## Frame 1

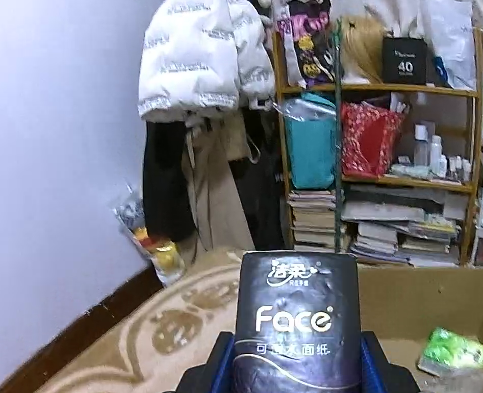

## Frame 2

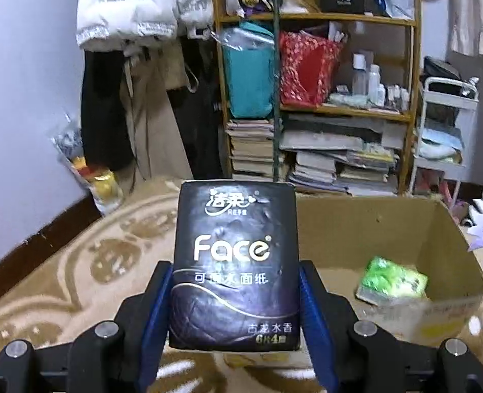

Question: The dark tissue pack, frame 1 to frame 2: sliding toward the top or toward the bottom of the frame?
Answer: toward the top

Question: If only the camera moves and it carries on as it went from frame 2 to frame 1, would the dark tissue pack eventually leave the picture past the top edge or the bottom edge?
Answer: the bottom edge

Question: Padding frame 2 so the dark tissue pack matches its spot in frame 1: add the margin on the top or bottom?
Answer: top

